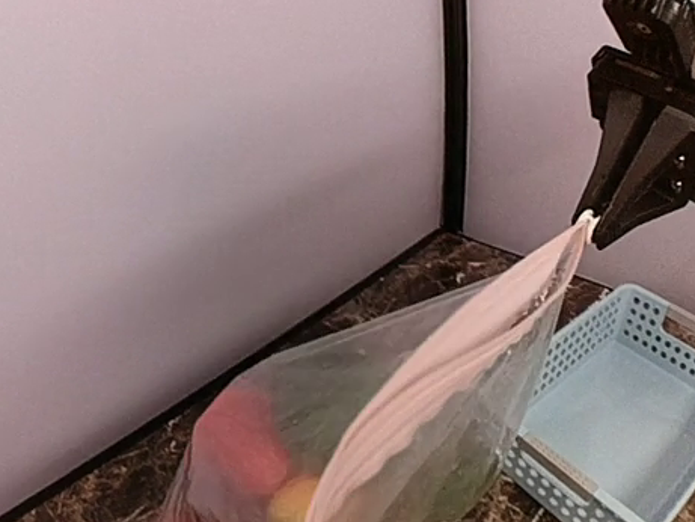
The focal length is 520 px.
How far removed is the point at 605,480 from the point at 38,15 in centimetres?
66.6

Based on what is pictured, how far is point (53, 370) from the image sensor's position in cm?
44.2

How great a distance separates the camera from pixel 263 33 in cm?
52.8

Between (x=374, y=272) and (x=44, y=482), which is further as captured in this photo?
(x=374, y=272)

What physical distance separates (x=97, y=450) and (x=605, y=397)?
1.888ft

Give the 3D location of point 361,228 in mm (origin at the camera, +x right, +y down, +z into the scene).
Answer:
(20, -47, 753)

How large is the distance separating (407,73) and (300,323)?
1.313 feet

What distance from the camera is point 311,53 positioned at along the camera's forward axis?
58.9 cm

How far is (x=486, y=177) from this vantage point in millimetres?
878

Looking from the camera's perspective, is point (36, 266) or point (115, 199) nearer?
point (36, 266)

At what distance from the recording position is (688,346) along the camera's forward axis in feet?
1.708

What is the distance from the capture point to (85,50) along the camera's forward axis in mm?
388

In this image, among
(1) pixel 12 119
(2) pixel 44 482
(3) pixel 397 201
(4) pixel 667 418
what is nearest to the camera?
(1) pixel 12 119

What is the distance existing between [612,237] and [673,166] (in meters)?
0.056

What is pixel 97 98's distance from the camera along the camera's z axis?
0.411 m

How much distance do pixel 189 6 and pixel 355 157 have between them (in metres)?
0.317

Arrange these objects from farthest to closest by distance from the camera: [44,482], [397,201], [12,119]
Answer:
[397,201] > [44,482] > [12,119]

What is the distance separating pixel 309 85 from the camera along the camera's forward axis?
0.602 metres

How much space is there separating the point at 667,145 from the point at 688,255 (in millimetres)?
586

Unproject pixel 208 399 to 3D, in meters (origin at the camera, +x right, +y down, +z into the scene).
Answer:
(-0.157, 0.157, 0.560)

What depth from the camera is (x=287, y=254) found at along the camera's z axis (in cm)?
64.9

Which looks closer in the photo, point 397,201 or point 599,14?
point 599,14

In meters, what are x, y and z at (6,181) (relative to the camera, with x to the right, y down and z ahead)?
(-0.285, -0.070, 0.367)
